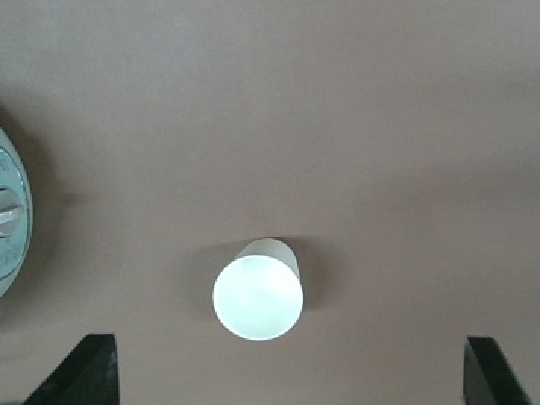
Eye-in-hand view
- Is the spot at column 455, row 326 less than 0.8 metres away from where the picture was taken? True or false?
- true
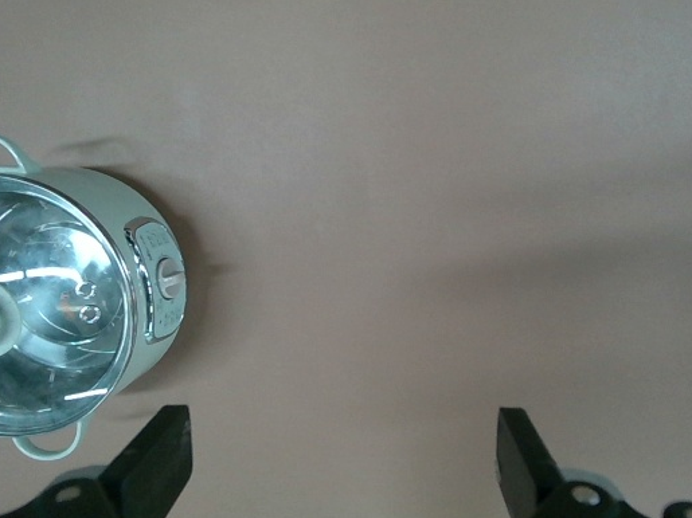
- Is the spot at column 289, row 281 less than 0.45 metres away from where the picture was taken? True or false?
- false
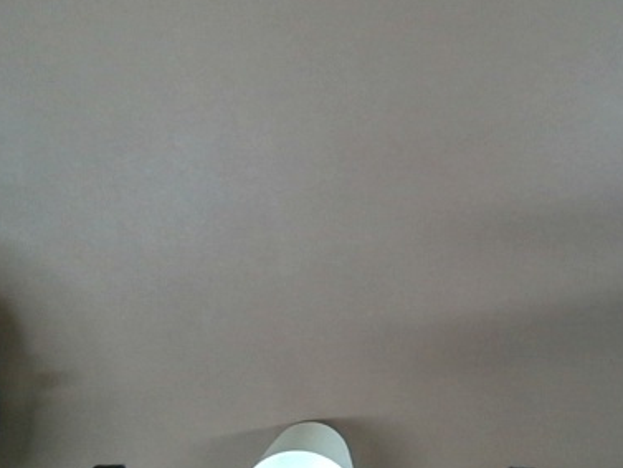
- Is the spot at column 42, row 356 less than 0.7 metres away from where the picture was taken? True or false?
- true
